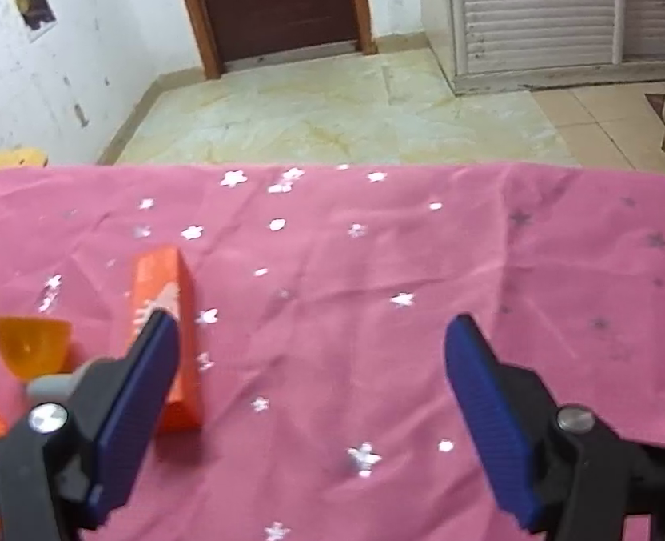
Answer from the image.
point (x=199, y=498) ↔ point (x=593, y=262) distance (mm)	200
range point (x=85, y=316) to point (x=349, y=117) (mm)	1767
point (x=535, y=321) depth value (mm)	200
point (x=119, y=116) distance from point (x=535, y=321) (mm)	2236
point (x=349, y=117) distance from lens (mm)	1881
